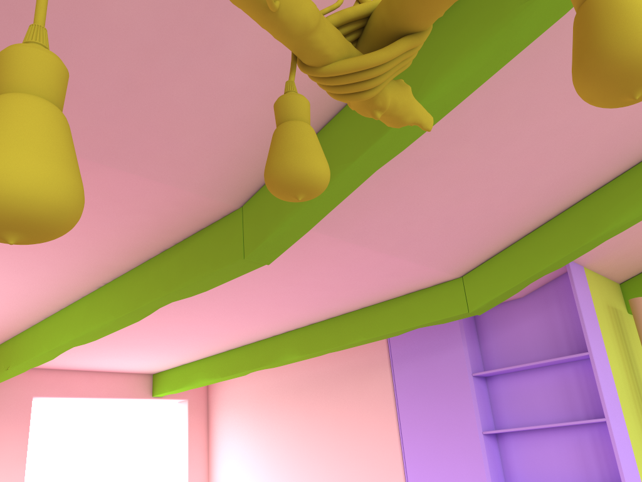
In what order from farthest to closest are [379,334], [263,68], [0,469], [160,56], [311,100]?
[0,469]
[379,334]
[311,100]
[263,68]
[160,56]

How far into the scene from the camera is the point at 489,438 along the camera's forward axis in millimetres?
4610

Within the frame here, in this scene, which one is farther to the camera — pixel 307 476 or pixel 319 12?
pixel 307 476

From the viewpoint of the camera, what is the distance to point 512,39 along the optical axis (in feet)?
6.18

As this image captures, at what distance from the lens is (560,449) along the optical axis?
14.2ft

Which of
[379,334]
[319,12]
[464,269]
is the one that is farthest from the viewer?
[379,334]

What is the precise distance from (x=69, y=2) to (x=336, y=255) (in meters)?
2.11

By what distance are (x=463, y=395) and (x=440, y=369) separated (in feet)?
1.01

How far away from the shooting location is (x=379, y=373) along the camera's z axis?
5.40 m

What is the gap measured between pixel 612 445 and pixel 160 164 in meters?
3.78

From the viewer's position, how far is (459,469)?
4607 mm

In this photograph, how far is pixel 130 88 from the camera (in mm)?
1956

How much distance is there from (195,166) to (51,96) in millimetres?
1933

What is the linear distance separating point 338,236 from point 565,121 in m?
1.32

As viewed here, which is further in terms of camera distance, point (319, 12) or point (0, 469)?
point (0, 469)

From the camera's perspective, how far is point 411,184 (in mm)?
2922

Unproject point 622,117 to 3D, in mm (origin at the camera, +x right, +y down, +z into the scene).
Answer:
(1587, -683, 2929)

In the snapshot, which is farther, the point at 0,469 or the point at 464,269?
the point at 0,469

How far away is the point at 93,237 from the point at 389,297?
2.38 metres

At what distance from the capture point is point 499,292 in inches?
151

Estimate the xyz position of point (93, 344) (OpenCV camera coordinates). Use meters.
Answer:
(-2.09, 0.89, 5.09)

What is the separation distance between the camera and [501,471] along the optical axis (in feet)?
15.1

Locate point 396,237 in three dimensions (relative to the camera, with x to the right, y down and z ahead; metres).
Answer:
(0.45, -0.06, 3.34)
